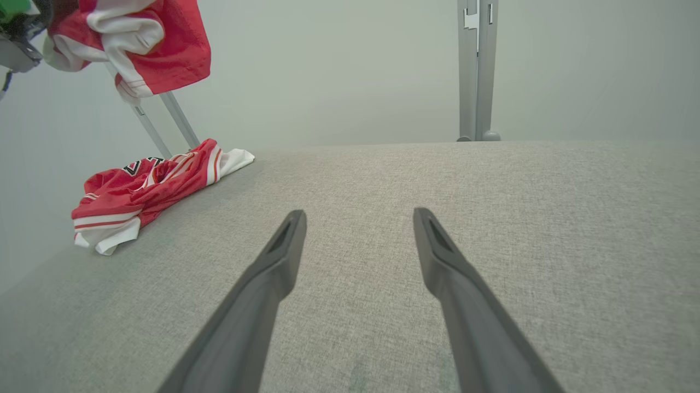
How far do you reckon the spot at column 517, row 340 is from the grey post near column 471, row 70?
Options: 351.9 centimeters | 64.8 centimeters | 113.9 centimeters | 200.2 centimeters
64.8 centimeters
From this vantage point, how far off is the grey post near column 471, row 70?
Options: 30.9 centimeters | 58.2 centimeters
58.2 centimeters
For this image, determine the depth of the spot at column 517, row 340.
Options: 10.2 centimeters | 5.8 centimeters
5.8 centimeters
